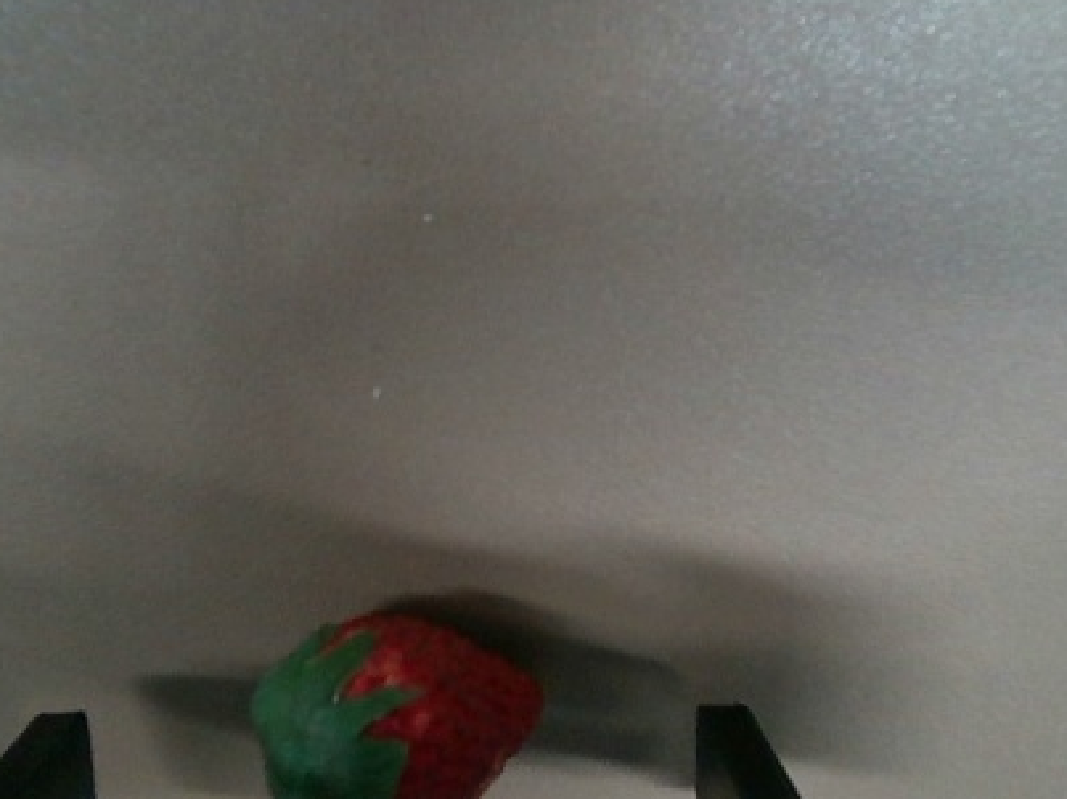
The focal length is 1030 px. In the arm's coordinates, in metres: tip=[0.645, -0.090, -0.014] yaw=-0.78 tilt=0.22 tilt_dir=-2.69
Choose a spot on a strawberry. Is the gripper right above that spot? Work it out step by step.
Strawberry: at (390, 720)
Where the gripper would land: (397, 728)
Gap right in the picture ≈ 0.003 m
Gap up in the picture ≈ 0.024 m
Picture right, in the arm's axes = (cos(yaw), sin(yaw)) = (cos(-0.78), sin(-0.78)) = (0.711, -0.703)
Picture up, in the arm's axes = (-sin(yaw), cos(yaw)) = (0.703, 0.711)
Move = gap right · picture right + gap up · picture up = 0.003 · (0.711, -0.703) + 0.024 · (0.703, 0.711) = (0.019, 0.015) m
New position = tip + move = (0.645, -0.090) + (0.019, 0.015) = (0.664, -0.075) m
Distance to move = √(0.019² + 0.015²) = 0.024 m
Lined up (within 0.02 m)? 0.024 ≥ 0.02, so no
